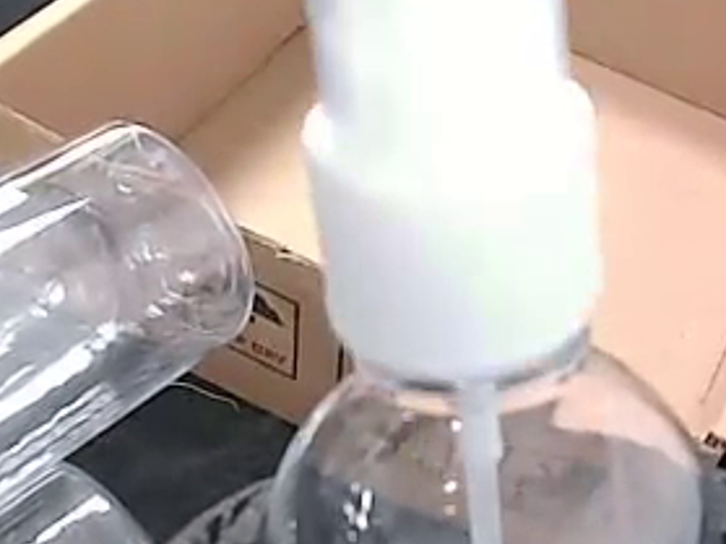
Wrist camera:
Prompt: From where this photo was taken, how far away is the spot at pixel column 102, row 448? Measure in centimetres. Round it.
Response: Depth: 24 centimetres.

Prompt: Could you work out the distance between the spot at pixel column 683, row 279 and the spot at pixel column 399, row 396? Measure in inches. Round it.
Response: It comes to 8 inches.

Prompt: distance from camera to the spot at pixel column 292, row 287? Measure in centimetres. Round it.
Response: Estimated at 23 centimetres.

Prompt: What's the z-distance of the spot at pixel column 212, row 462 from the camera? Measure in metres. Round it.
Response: I'd estimate 0.24 metres.

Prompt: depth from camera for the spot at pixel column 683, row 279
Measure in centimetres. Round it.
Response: Maybe 29 centimetres.

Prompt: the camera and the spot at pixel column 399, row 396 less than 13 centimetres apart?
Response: Yes

